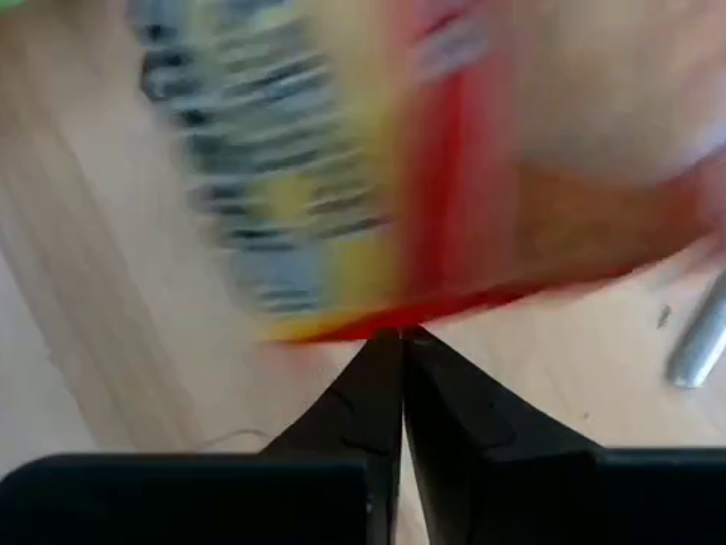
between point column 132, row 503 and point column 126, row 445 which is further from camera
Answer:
Point column 126, row 445
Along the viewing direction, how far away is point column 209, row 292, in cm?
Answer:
15.5 centimeters
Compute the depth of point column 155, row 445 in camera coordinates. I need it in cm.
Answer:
14.5 centimeters
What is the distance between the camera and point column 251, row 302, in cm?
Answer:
15.4 centimeters
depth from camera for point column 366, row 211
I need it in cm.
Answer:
15.4 centimeters
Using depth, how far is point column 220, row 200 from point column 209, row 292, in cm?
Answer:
2.9 centimeters
